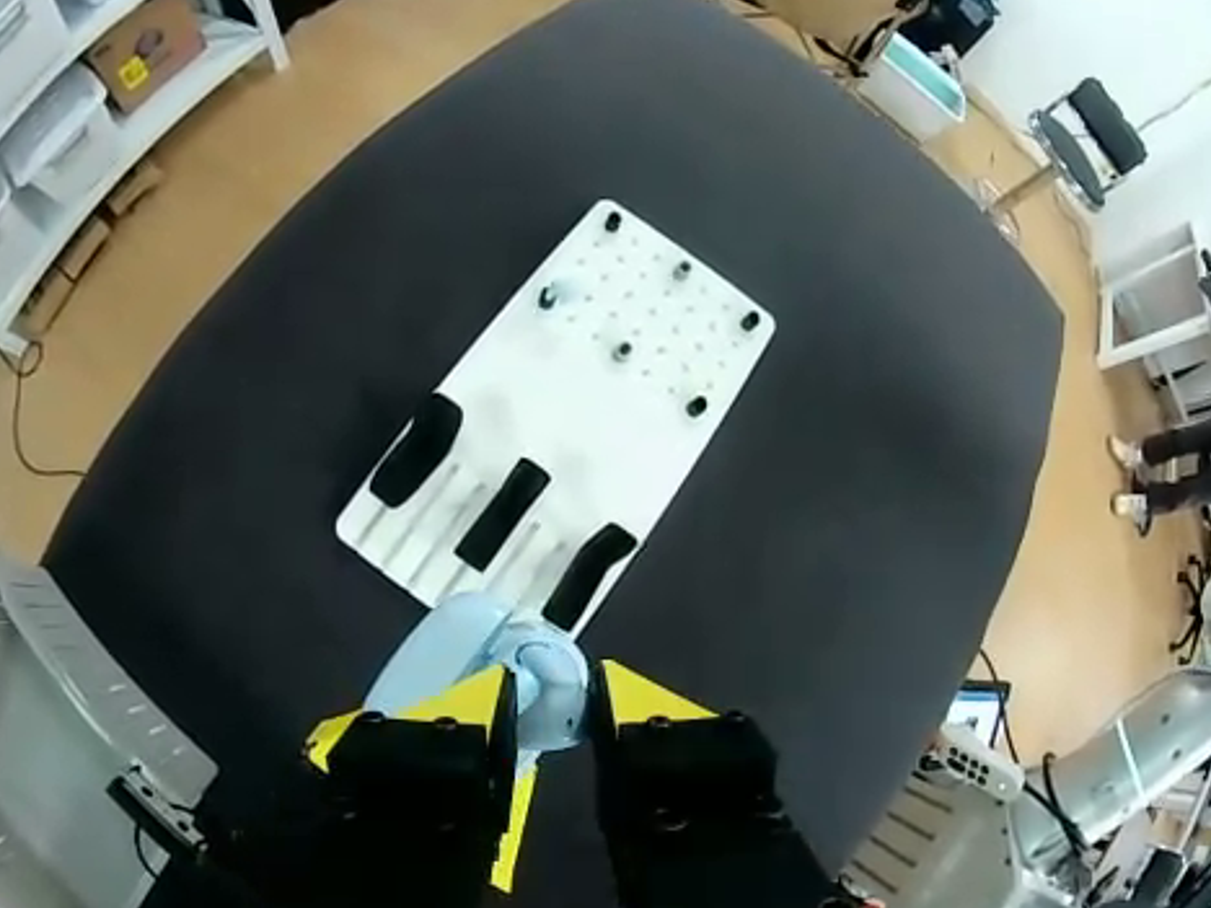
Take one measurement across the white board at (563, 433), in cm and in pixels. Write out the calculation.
Actual size ≈ 15.8 cm
Edges: (463, 358), (664, 508)
Size in pixels = √((664 − 463)² + (508 − 358)²) = 251 px
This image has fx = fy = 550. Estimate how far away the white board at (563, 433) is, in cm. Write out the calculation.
Depth = focal length × actual size ÷ size in pixels = 550 × 15.8 ÷ 251 = 34.6 cm
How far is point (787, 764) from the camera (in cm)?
33.6
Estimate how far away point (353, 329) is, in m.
0.337
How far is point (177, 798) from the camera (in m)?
0.207
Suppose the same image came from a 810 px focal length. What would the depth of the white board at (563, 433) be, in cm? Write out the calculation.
Depth = focal length × actual size ÷ size in pixels = 810 × 15.8 ÷ 251 = 51.0 cm
